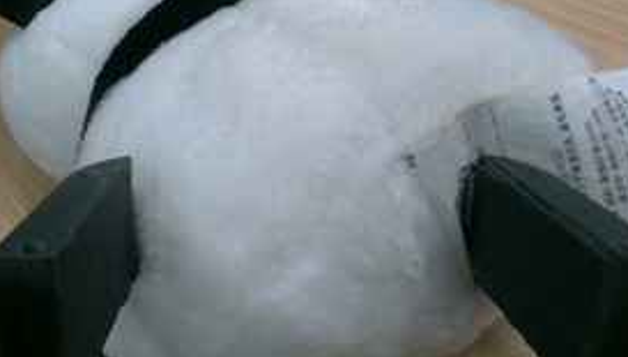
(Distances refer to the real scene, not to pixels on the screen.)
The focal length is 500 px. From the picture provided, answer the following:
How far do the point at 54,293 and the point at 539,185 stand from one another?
0.249 ft

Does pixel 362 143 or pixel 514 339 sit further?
pixel 514 339

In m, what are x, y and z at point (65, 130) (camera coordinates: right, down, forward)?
(-0.091, -0.018, 0.174)

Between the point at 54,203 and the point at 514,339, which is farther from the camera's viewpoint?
the point at 514,339

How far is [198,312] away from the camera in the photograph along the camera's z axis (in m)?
0.115

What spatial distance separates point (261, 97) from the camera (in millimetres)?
117

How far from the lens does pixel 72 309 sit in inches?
2.68

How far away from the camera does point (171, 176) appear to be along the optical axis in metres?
0.114

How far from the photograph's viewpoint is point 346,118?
0.115 m

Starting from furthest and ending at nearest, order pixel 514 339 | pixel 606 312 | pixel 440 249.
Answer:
pixel 514 339, pixel 440 249, pixel 606 312

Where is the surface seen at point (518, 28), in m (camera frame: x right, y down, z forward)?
(0.053, -0.039, 0.136)

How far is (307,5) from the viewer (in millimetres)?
131

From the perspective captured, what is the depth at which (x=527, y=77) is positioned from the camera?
0.419ft

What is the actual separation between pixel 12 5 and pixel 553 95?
0.189 metres

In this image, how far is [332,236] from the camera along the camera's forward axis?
111mm

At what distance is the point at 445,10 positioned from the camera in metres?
0.132

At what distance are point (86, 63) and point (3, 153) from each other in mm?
129

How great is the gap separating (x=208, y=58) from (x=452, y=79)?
0.061m

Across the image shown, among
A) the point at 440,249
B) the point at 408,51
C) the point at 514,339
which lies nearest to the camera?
the point at 440,249

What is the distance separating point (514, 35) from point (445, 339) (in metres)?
0.078

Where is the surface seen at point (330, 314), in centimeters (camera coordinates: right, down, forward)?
(0.3, 2.9, 11.1)

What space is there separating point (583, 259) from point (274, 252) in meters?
0.059

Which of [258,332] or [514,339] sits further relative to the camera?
[514,339]
